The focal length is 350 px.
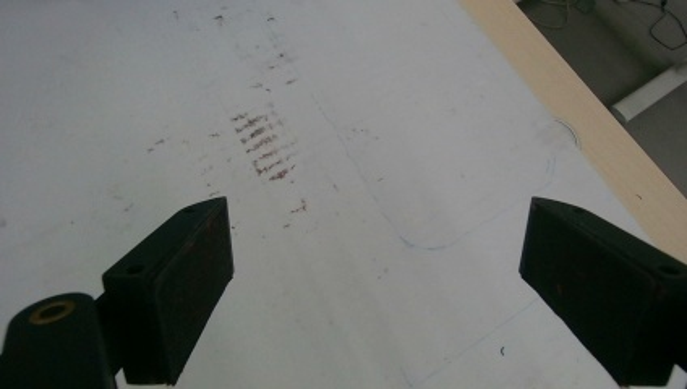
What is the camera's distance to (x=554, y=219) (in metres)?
0.08

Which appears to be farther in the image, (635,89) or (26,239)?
(635,89)

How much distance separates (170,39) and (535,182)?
366 millimetres

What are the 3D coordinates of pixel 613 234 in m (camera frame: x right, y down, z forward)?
(0.057, 0.008, 0.073)

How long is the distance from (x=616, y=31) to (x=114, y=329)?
1873 mm

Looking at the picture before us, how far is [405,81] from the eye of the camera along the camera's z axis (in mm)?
345

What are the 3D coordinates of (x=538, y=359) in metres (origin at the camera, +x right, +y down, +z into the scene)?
(0.149, 0.125, 0.265)

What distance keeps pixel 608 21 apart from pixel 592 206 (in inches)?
61.03

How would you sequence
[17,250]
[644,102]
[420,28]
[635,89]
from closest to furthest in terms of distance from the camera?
[17,250]
[420,28]
[644,102]
[635,89]

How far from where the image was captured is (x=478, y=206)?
12.03 inches

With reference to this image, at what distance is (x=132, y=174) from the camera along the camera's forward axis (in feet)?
0.93

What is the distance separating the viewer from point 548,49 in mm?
403

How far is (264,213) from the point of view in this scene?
0.932 feet

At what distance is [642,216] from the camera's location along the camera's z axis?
13.45 inches

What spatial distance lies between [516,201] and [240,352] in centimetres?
25.7

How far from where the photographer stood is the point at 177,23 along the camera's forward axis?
13.42 inches

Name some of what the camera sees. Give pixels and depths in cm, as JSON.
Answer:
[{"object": "white sheet", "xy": [341, 146], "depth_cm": 31.2}]
